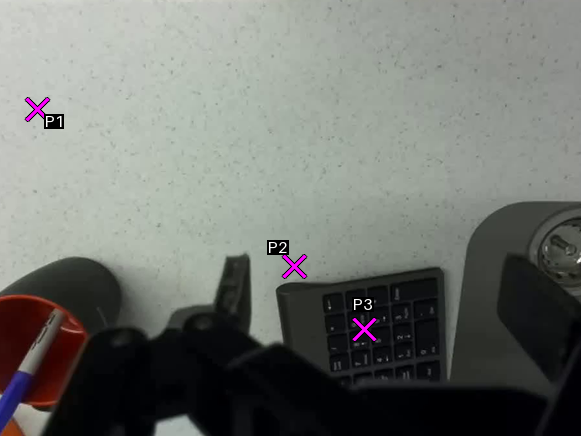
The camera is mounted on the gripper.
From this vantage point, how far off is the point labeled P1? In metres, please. The camera is 0.358 m from the point labeled P1.
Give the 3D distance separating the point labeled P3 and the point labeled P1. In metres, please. Just about 0.313 m.
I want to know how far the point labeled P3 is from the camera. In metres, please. About 0.398 m.
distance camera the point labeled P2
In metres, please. The depth is 0.396 m.
